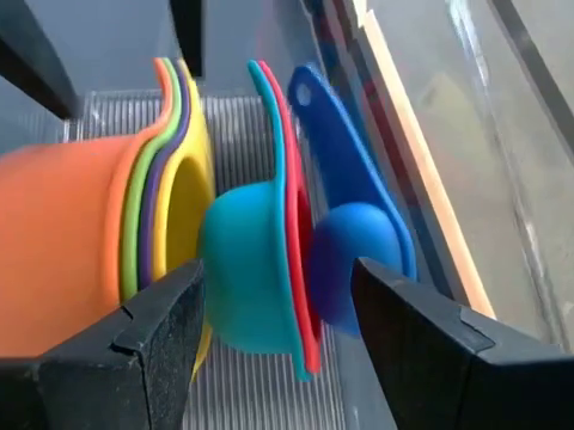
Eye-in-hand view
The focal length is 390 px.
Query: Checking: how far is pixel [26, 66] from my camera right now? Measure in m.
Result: Approximately 0.092 m
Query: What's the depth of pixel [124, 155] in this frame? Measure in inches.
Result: Approximately 3.8 in
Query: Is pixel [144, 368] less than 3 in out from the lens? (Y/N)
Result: Y
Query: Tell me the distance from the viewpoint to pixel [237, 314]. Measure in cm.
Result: Approximately 11.3 cm
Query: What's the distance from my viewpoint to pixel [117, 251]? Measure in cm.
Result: Approximately 8.6 cm
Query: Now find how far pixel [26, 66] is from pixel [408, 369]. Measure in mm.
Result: Approximately 114 mm
